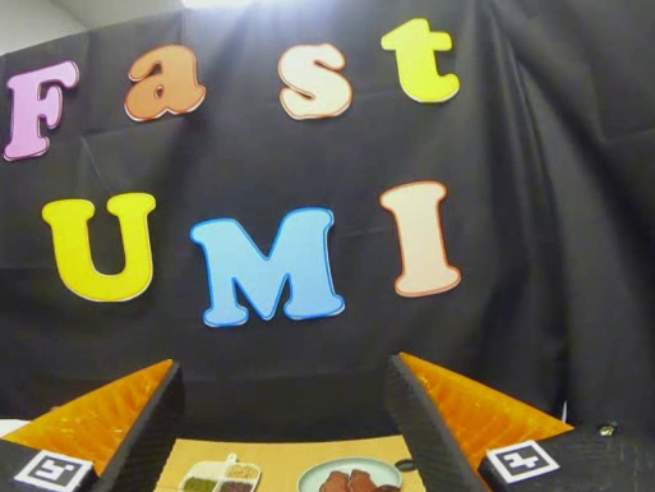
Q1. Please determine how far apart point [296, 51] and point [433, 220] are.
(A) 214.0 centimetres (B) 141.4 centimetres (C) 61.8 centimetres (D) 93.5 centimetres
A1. C

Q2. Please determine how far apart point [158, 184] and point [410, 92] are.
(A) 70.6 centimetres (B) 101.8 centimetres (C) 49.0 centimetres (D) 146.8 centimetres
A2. A

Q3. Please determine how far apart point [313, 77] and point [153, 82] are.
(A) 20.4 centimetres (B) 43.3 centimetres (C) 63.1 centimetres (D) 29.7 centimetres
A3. B

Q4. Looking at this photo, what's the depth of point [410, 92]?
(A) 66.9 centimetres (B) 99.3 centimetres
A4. B

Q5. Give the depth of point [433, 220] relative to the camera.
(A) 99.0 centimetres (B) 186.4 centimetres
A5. A

